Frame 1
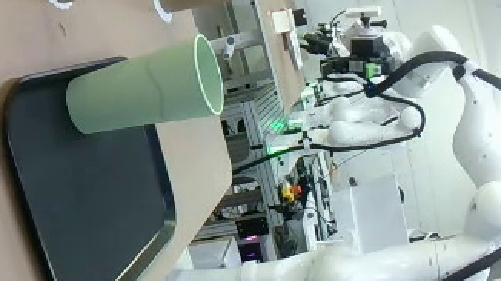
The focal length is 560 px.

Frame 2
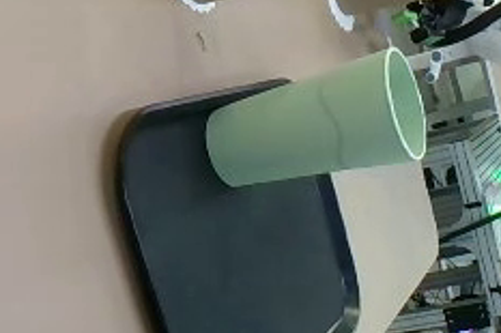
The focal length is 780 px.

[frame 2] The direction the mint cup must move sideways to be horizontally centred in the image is left.
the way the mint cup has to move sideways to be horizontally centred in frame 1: right.
